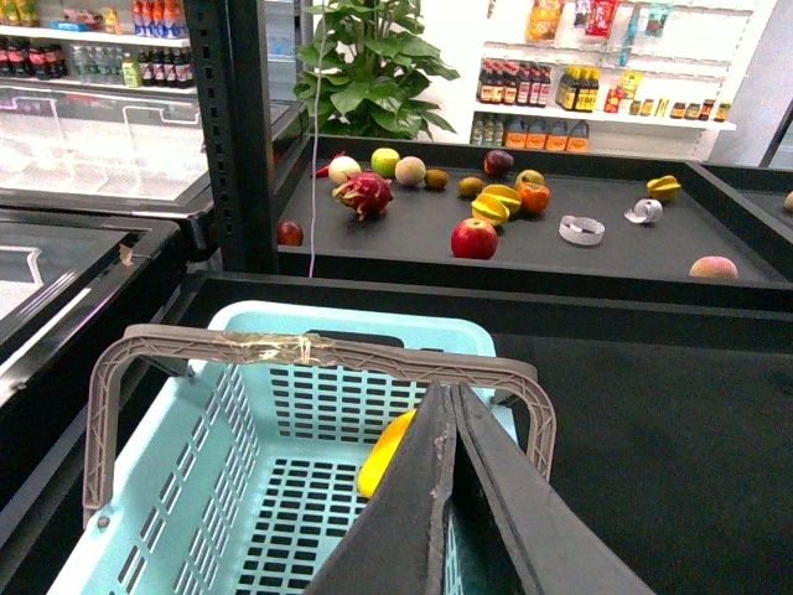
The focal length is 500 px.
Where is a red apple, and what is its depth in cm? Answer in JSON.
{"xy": [475, 238], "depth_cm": 101.3}
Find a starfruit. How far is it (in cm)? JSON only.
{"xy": [662, 189], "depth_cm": 139.0}
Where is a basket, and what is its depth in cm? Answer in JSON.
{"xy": [236, 501], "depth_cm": 51.6}
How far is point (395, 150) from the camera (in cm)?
149.6
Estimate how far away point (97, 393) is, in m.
0.305
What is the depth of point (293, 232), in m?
1.000
